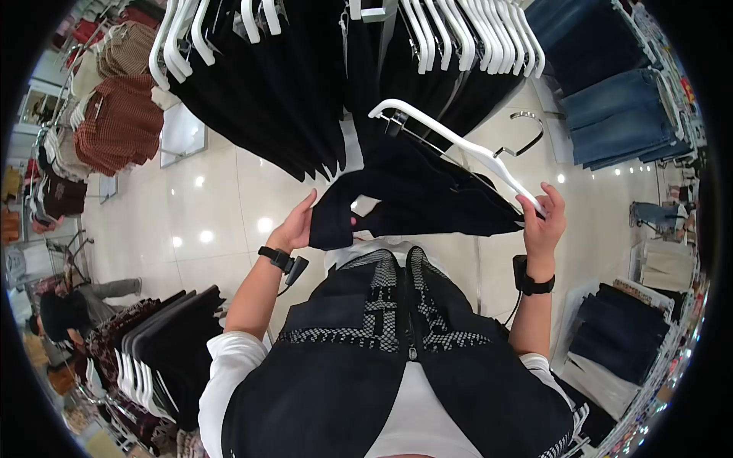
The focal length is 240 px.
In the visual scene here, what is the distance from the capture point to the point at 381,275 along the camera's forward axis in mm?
390

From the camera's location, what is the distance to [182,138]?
1.43 m

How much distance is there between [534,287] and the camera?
31.2cm

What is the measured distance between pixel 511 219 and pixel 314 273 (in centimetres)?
62.2

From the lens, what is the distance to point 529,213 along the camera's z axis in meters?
0.29

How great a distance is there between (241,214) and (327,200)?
122.4 centimetres

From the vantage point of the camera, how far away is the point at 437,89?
0.44 metres

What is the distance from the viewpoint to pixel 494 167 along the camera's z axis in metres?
0.28

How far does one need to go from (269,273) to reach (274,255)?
4.0cm

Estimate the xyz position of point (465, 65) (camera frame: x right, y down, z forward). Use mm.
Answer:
(191, -279, 319)

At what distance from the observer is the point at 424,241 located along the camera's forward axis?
1.54 m

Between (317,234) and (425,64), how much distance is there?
1.352ft

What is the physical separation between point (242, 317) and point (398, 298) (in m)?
0.28

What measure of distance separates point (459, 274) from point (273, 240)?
1.46 meters

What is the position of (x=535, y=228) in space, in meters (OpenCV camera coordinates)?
(0.275, 0.011, 0.288)

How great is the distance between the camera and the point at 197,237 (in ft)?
5.22

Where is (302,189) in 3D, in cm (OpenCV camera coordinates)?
(-36.1, -20.7, 147.4)

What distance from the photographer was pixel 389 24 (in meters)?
0.38
